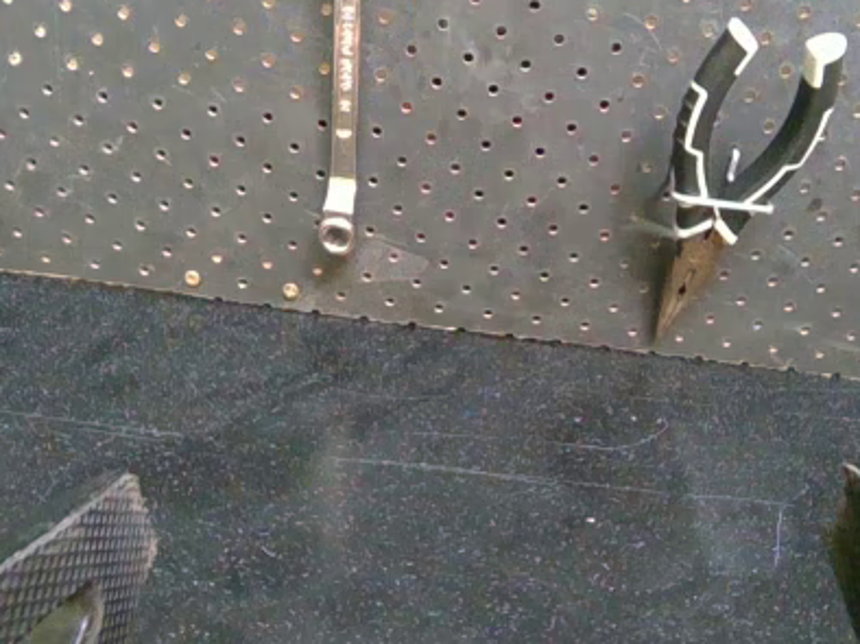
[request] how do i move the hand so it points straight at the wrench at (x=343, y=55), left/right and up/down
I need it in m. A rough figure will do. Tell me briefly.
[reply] That's 0.07 m to the left and 0.01 m up.
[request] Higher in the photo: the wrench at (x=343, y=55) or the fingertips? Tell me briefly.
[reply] In the photo, the wrench at (x=343, y=55) appears higher than the fingertips.
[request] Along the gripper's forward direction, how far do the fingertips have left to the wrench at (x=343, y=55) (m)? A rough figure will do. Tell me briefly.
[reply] About 0.26 m along the axis.
